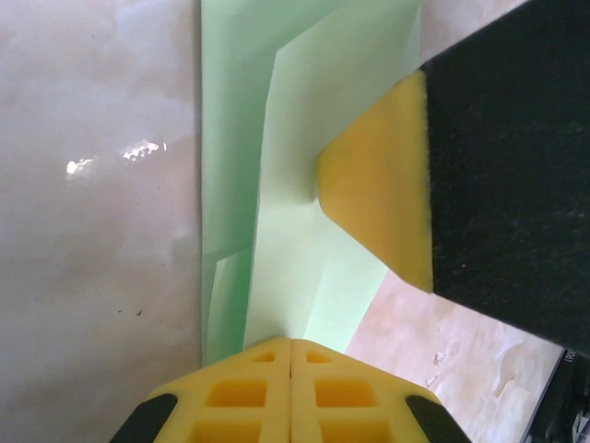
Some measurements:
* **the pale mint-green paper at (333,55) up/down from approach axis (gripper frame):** 7 centimetres up.
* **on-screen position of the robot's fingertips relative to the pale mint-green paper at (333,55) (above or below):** Below.
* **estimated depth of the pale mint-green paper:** 11 centimetres.
